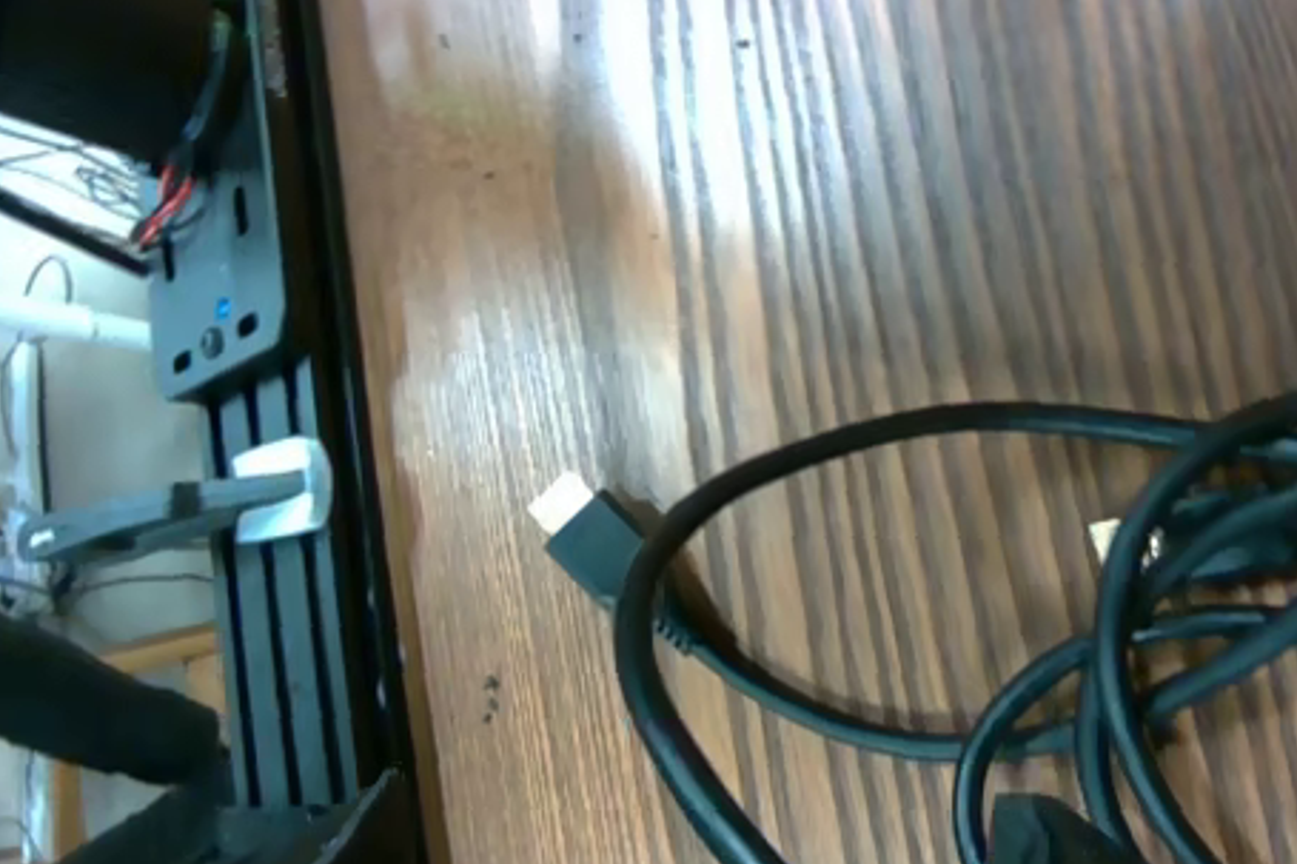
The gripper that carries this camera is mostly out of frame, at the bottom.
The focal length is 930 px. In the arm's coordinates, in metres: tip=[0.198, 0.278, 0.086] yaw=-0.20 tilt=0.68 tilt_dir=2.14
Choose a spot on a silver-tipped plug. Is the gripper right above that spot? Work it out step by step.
Silver-tipped plug: at (571, 523)
Going straight down, the gripper lands at: (961, 695)
Offset right in the image: about -0.090 m
Offset up in the image: about 0.034 m
Image right, in the arm's axes = (cos(yaw), sin(yaw)) = (cos(-0.20), sin(-0.20)) = (0.980, -0.199)
Image up, in the arm's axes = (-sin(yaw), cos(yaw)) = (0.199, 0.980)
Move = offset right * image right + offset up * image up = -0.090 * (0.980, -0.199) + 0.034 * (0.199, 0.980) = (-0.081, 0.051) m
Target = tip + move = (0.198, 0.278) + (-0.081, 0.051) = (0.117, 0.329) m
Length of the move = sqrt((-0.081)^2 + 0.051^2) = 0.096 m
Lined up (within 0.02 m)? 0.096 >= 0.02, so no
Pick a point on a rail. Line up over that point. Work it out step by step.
Rail: at (277, 417)
Going straight down, the gripper lands at: (961, 695)
Offset right in the image: about -0.195 m
Offset up in the image: about 0.065 m
Image right, in the arm's axes = (cos(yaw), sin(yaw)) = (cos(-0.20), sin(-0.20)) = (0.980, -0.199)
Image up, in the arm's axes = (-sin(yaw), cos(yaw)) = (0.199, 0.980)
Move = offset right * image right + offset up * image up = -0.195 * (0.980, -0.199) + 0.065 * (0.199, 0.980) = (-0.178, 0.103) m
Target = tip + move = (0.198, 0.278) + (-0.178, 0.103) = (0.020, 0.381) m
Length of the move = sqrt((-0.178)^2 + 0.103^2) = 0.206 m
Lined up to begin with (within 0.02 m)? 0.206 >= 0.02, so no
